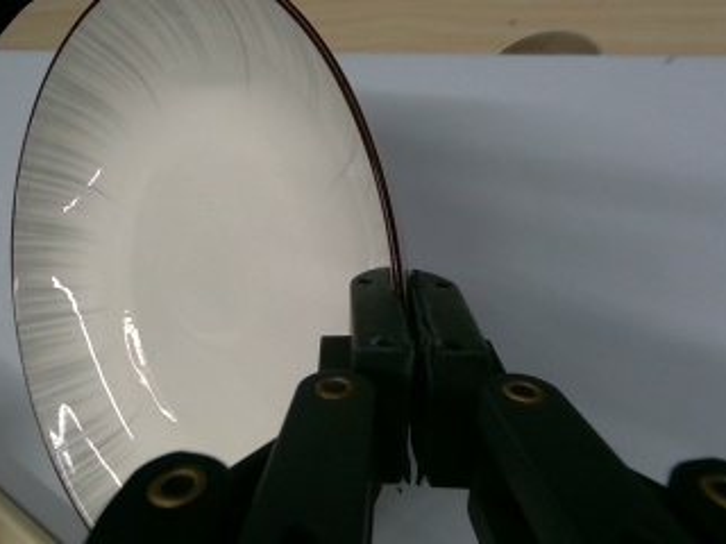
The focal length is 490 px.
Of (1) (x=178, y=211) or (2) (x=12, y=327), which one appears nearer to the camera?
(1) (x=178, y=211)

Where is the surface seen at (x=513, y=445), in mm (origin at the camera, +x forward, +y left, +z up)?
(62, -19, -22)

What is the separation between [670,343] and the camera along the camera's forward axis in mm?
141

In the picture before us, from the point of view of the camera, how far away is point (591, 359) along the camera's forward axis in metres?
0.146

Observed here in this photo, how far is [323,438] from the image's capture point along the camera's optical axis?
0.203 feet

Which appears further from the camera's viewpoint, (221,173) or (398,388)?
(221,173)

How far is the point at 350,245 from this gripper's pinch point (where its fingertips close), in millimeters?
34

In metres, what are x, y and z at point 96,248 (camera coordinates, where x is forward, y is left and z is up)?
(0.191, 0.105, 0.009)

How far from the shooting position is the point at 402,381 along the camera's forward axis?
78 mm

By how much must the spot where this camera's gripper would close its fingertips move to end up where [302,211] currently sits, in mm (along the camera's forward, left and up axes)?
(42, 25, 27)

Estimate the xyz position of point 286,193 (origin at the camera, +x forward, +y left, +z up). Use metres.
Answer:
(0.158, 0.024, 0.025)

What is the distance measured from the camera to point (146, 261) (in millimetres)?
188

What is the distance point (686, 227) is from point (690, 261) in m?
0.012

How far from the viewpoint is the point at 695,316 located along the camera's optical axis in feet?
0.464

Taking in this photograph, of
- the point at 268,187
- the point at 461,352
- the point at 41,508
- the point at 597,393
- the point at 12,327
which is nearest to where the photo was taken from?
the point at 461,352

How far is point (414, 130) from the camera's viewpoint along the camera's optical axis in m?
0.207

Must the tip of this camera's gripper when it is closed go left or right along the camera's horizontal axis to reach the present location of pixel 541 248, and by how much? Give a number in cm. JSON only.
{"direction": "right", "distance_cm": 5.4}

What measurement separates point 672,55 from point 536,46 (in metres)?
0.064

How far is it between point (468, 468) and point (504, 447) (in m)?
0.016

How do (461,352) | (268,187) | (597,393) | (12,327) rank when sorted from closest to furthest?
(461,352)
(597,393)
(268,187)
(12,327)

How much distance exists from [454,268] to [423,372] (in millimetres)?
97

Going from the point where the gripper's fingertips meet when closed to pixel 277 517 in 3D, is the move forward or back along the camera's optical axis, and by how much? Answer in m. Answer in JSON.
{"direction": "back", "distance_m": 0.062}

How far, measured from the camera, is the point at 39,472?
200 mm

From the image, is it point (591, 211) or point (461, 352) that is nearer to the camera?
point (461, 352)

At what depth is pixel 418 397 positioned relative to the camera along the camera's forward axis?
8.2 cm

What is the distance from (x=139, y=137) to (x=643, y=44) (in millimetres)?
208

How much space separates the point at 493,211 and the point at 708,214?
0.211 feet
